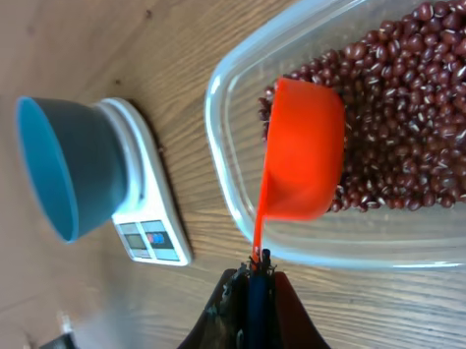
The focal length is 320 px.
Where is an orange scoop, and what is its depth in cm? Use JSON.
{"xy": [305, 134], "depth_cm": 12.0}
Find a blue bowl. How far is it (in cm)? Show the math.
Position in the image: (69, 143)
Edges: (54, 100), (96, 227)
Span in the image = √((96 − 54)² + (227 − 100)²) = 134 px
Actual span ≈ 13.8 cm
Depth = focal length × actual span / span in the image = 320 × 13.8 / 134 = 33.0 cm
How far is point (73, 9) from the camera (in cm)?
45.1
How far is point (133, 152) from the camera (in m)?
0.352
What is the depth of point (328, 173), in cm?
12.4
